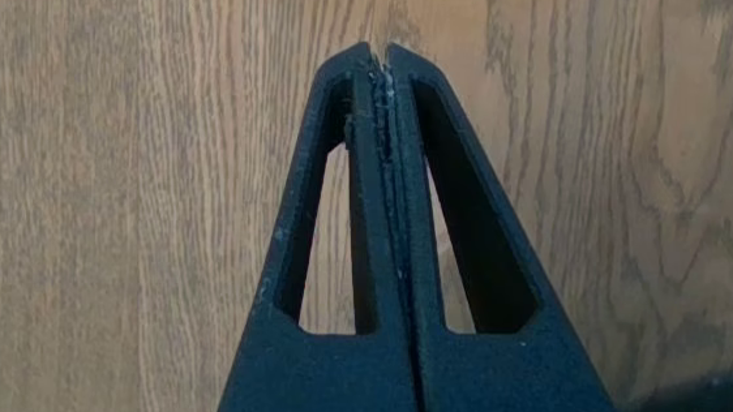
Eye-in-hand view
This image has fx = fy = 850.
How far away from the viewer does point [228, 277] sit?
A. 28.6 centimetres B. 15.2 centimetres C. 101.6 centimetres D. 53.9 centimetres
D
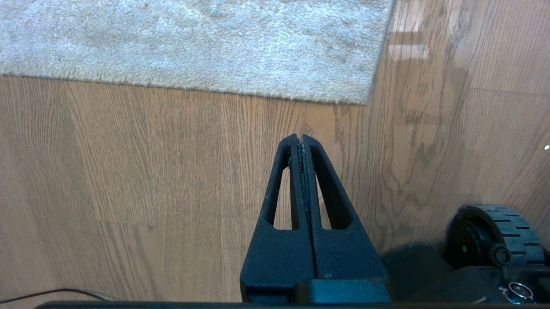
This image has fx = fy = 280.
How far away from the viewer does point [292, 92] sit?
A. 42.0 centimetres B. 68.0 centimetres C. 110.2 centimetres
A
